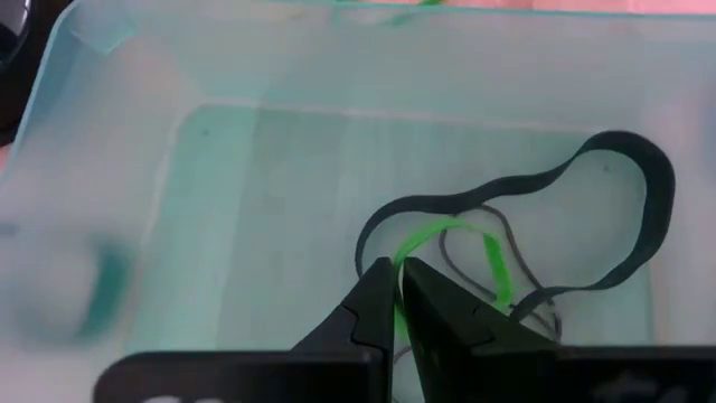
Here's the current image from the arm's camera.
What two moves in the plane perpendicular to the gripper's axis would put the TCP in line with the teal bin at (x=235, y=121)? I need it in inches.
3.0 inches left and 1.3 inches up
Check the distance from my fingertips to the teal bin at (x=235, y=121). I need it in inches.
5.0 inches
